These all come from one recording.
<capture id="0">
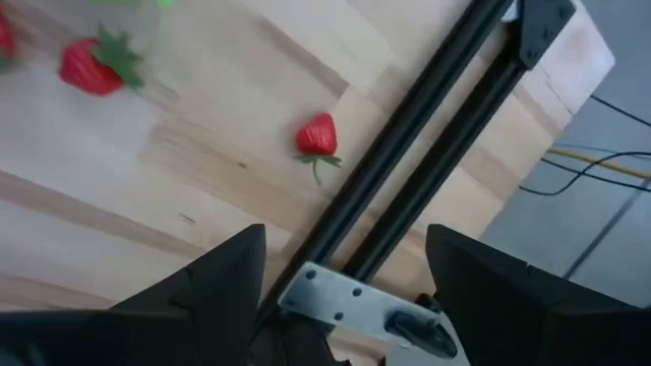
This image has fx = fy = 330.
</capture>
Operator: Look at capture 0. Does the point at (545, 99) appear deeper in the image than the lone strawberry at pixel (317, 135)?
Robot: Yep
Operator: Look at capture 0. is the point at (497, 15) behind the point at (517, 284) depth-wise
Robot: Yep
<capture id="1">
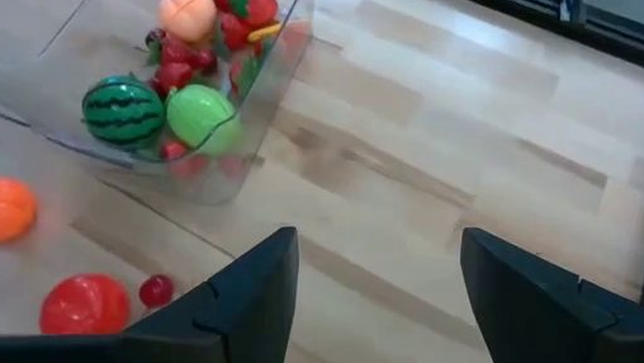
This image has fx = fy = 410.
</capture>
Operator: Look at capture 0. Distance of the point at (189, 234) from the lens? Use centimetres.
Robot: 26.4 centimeters or so.
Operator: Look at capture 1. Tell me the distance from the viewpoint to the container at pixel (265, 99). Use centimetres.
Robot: 37.7 centimeters or so.
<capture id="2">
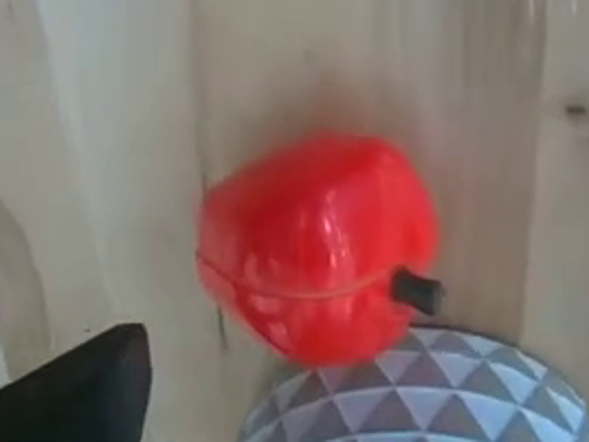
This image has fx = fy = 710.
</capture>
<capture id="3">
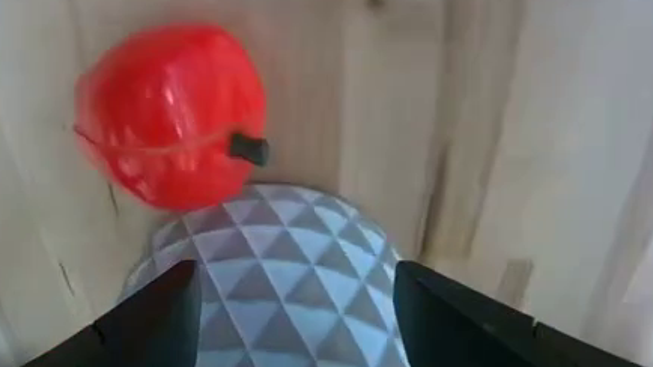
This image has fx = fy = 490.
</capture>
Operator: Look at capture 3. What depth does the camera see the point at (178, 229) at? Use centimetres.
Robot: The depth is 17.5 centimeters.
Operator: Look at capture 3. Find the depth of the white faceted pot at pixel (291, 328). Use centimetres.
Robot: I'd say 12.9 centimeters.
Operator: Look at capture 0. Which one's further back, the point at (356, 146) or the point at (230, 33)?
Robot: The point at (356, 146) is more distant.
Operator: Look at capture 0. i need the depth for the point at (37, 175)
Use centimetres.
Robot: It's 21.6 centimeters away.
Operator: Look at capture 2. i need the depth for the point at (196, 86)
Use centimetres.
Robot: Somewhere near 19.9 centimeters.
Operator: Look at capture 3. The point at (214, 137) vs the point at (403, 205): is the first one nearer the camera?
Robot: Yep
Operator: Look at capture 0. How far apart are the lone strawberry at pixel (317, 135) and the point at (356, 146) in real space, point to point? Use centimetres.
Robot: Looks like 5.4 centimeters.
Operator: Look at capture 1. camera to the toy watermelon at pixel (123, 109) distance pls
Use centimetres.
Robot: Around 33.3 centimeters.
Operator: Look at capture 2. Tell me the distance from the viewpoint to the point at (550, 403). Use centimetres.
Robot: It's 19.3 centimeters away.
